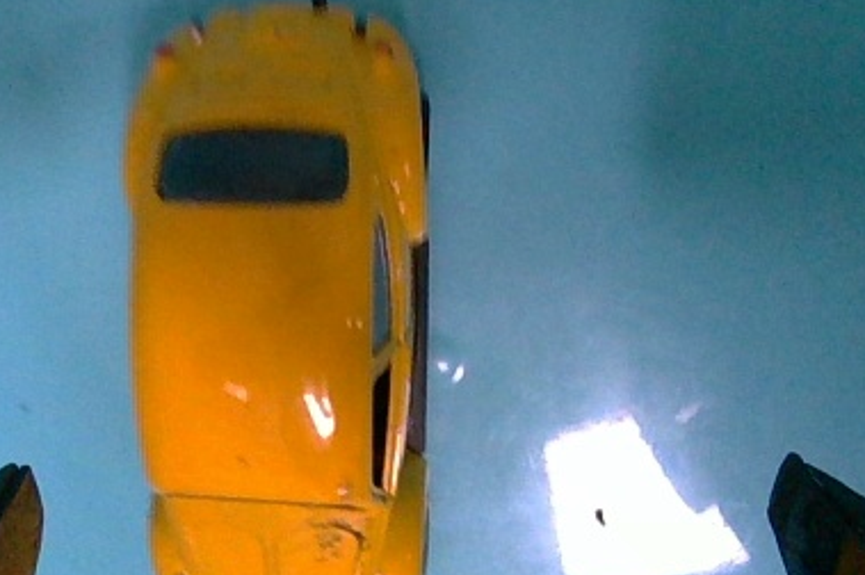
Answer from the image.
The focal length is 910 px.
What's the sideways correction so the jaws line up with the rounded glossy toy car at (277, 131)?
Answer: 1.3 centimeters left.
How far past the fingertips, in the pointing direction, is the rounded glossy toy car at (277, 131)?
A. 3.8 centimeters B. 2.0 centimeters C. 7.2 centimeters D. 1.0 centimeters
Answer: A
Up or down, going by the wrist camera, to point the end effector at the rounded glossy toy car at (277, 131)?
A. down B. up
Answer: B
